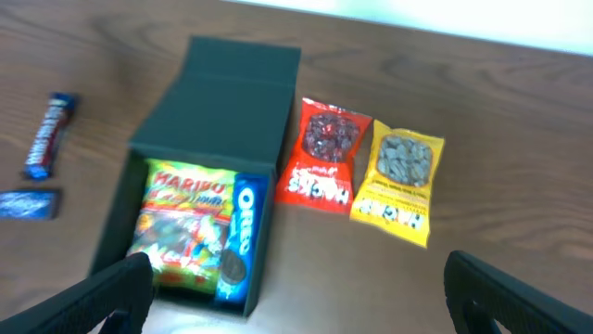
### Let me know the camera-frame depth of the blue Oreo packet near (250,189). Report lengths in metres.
0.412

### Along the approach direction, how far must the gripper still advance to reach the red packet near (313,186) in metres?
0.313

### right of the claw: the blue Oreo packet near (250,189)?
No.

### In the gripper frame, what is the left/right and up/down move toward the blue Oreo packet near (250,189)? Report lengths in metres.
0.061 to the left, 0.130 down

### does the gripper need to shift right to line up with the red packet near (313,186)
Yes.

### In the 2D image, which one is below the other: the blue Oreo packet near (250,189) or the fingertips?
The fingertips.

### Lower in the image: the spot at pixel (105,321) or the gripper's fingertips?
The spot at pixel (105,321).

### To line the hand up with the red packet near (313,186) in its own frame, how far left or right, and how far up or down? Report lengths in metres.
0.027 to the right, 0.137 down

